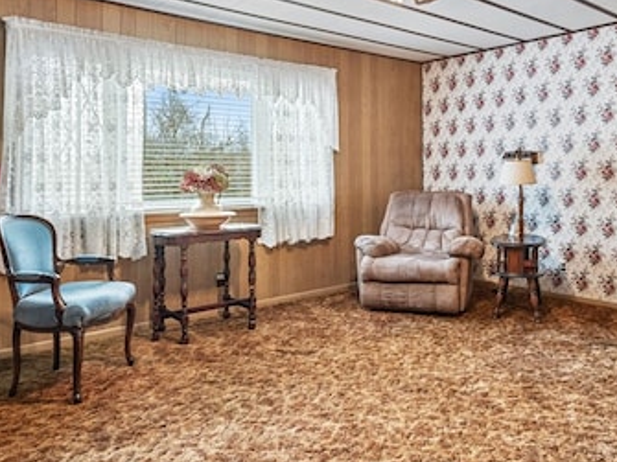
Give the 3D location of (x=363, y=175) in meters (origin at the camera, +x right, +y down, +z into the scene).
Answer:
(0.58, -0.58, 5.48)

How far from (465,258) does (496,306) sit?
47cm

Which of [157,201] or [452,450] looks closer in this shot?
[452,450]

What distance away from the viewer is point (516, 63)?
4.93 meters

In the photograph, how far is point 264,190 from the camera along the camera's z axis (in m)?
4.81

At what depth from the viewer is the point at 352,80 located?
5309mm

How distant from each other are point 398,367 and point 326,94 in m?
2.78

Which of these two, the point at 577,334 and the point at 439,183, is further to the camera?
the point at 439,183

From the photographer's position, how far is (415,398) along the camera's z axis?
285 cm

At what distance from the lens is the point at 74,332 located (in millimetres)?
3017

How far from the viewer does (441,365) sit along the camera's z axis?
3299 millimetres

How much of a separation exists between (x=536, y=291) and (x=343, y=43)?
9.30ft

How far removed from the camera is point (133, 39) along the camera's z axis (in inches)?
158

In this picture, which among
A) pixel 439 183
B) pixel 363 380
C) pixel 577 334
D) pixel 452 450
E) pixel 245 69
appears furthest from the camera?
pixel 439 183

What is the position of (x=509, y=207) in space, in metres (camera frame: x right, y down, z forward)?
(2.00, -0.24, 5.18)

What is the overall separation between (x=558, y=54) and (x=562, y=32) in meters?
0.22

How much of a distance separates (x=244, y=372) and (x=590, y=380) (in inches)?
77.8

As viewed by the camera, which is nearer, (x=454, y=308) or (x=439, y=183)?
(x=454, y=308)

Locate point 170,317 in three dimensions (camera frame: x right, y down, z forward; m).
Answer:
(-0.95, 0.59, 4.01)

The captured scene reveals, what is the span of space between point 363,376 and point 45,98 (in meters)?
2.72

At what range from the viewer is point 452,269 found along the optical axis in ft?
14.0

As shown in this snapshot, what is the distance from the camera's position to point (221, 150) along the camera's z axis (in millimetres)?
4651

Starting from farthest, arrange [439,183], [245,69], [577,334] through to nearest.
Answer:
[439,183]
[245,69]
[577,334]
